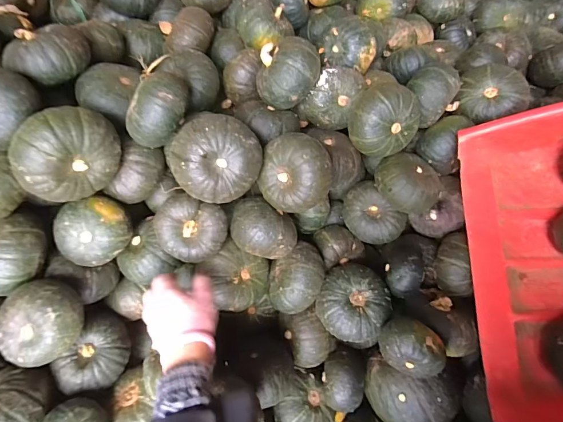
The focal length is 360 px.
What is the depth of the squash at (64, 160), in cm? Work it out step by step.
Edges: (7, 154), (121, 154)
Physical size ≈ 15.3 cm
Apparent size = 121 − 7 = 114 px
Depth = focal length × physical size ÷ apparent size = 360 × 15.3 ÷ 114 = 48.3 cm
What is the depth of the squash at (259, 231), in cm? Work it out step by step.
Edges: (229, 230), (297, 230)
Physical size ≈ 10.2 cm
Apparent size = 297 − 229 = 68 px
Depth = focal length × physical size ÷ apparent size = 360 × 10.2 ÷ 68 = 54.0 cm
